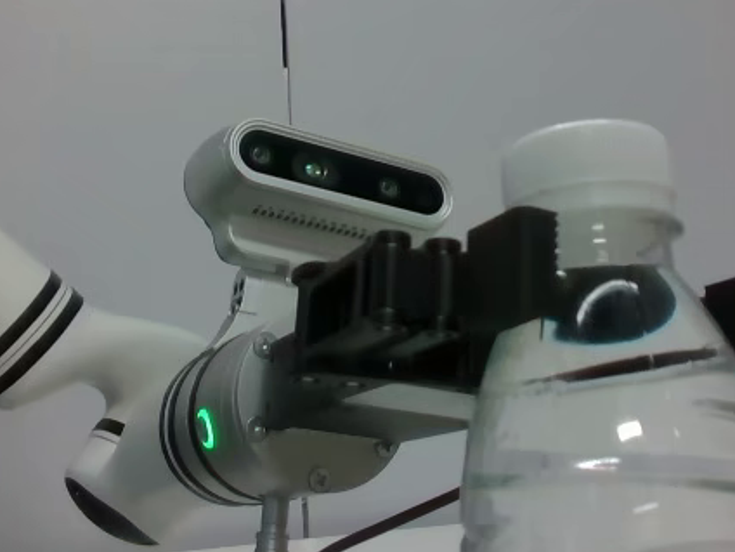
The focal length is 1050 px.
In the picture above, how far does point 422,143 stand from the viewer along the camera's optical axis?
2.682ft

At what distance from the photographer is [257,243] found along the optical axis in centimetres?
34.2

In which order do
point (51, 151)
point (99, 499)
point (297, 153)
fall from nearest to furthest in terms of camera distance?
point (297, 153), point (99, 499), point (51, 151)

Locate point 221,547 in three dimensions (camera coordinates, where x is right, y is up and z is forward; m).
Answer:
(-0.114, -0.212, 0.835)

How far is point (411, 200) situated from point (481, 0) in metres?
0.496

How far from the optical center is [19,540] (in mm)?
821

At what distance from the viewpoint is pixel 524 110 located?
2.701 ft

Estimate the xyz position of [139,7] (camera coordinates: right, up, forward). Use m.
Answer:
(-0.170, 0.200, 0.781)

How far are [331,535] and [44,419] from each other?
0.242 m

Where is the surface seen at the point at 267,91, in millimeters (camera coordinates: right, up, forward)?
(-76, 141, 799)

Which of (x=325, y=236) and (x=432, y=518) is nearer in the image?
(x=325, y=236)

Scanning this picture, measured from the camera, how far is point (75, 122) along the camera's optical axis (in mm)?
786

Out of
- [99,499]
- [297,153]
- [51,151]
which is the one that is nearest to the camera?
[297,153]

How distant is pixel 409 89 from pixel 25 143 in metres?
0.292

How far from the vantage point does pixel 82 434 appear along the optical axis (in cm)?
81.5

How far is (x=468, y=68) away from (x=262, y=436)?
55.2cm

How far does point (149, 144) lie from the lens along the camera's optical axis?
2.606 feet

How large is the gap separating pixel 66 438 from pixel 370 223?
53.9 centimetres

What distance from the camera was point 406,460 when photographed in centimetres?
85.0

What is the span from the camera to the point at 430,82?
81.2 cm

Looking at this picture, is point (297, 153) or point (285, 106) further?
point (285, 106)

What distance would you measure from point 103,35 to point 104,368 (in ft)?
1.251

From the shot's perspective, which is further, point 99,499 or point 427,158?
point 427,158
